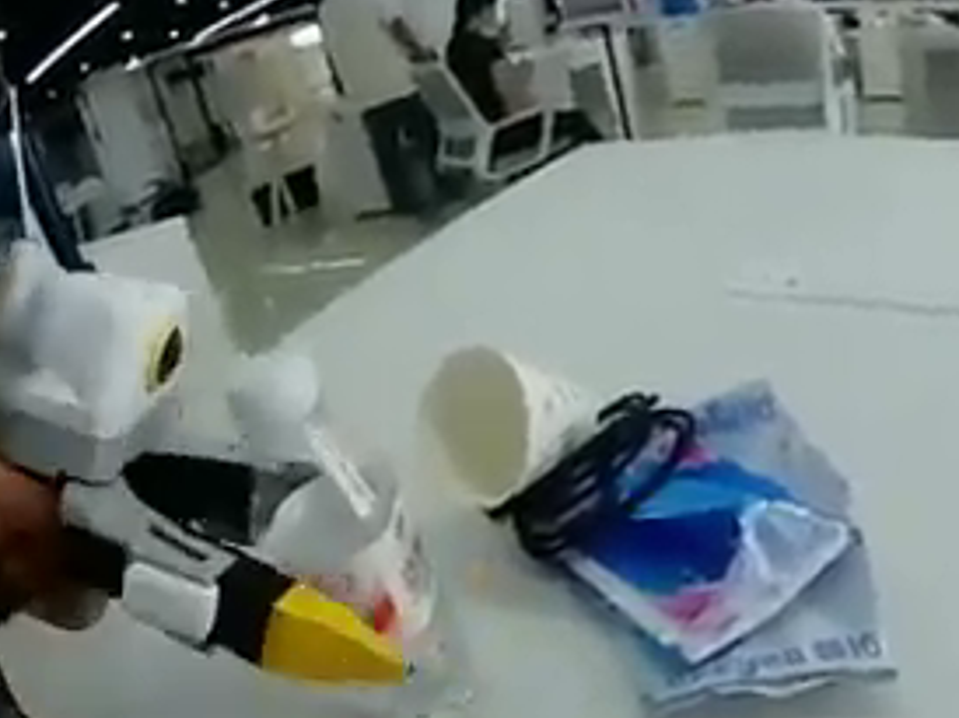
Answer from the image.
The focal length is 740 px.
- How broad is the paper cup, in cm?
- My estimate is 7.5cm.
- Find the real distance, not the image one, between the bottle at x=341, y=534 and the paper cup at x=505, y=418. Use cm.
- Roughly 11.3cm.
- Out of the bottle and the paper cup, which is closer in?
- The bottle is closer to the camera.
